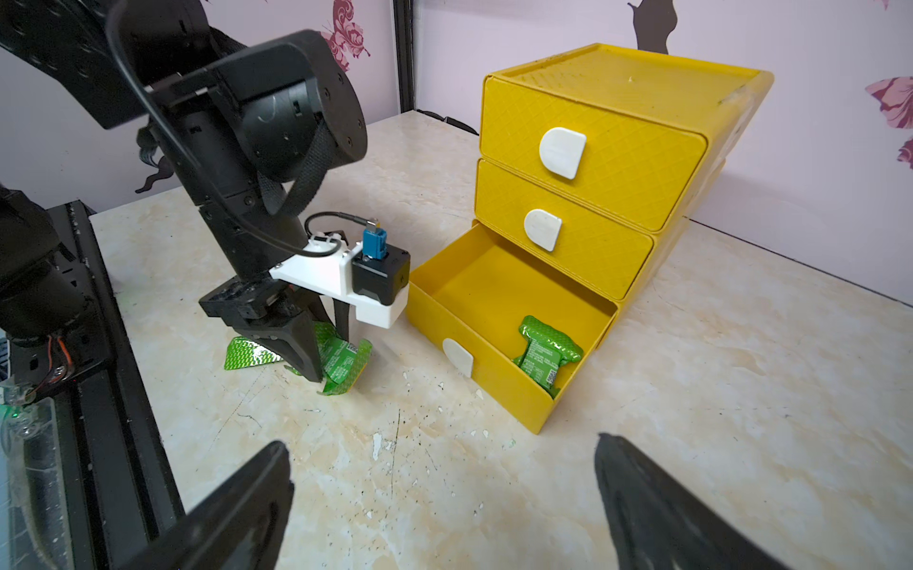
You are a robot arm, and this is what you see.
How much space is there between your fingertips and the yellow drawer at (483, 283)? Roughly is fine.
Answer: 0.34 meters
